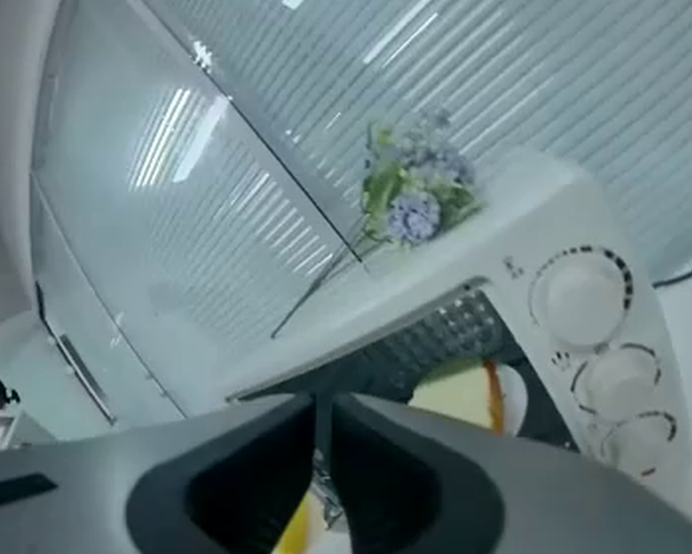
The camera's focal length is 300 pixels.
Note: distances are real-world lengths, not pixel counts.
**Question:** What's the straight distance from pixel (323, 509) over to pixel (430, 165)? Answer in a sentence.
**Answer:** The 3D distance between pixel (323, 509) and pixel (430, 165) comes to 44.5 centimeters.

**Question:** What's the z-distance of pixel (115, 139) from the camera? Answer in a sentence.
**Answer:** In camera coordinates, pixel (115, 139) has a depth of 64.3 centimeters.

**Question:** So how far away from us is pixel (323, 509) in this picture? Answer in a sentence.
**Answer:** Pixel (323, 509) has a depth from the camera of 36.3 centimeters.

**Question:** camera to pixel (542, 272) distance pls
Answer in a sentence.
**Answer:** Seen from the camera, pixel (542, 272) lies at a depth of 14.0 centimeters.

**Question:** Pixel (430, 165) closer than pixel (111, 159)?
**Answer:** yep

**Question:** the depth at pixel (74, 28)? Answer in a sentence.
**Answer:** Pixel (74, 28) appears at a camera distance of 55.9 centimeters.

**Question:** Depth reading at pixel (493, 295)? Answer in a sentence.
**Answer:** The z-distance from the camera to pixel (493, 295) is 16.0 centimeters.

